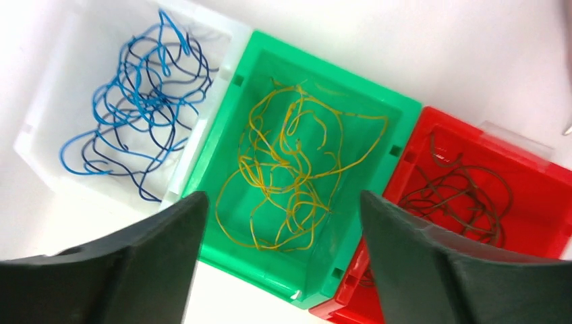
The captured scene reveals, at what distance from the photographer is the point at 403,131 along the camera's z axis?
187 millimetres

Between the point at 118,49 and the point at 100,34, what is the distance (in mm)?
21

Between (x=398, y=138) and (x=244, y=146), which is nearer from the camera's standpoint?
(x=398, y=138)

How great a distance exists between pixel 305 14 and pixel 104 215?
0.882ft

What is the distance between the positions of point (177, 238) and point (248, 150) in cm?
15.8

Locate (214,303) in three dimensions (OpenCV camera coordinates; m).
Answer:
(-0.068, 0.135, 0.279)

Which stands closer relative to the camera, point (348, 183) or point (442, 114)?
point (442, 114)

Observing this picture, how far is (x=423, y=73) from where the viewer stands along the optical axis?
25.9cm

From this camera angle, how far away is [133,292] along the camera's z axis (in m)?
0.079

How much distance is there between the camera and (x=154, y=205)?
26.1 cm

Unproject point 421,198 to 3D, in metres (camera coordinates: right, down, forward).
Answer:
(0.119, 0.031, 0.251)

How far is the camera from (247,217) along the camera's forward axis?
26.8 centimetres

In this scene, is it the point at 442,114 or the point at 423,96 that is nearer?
the point at 442,114

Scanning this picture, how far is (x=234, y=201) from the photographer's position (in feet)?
0.876

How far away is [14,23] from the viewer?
0.904 ft

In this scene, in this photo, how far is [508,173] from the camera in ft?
0.672

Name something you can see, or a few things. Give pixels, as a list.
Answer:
- yellow-orange cables (297, 162)
- dark red cables (465, 192)
- blue cables (138, 101)

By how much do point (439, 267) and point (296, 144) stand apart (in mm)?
198
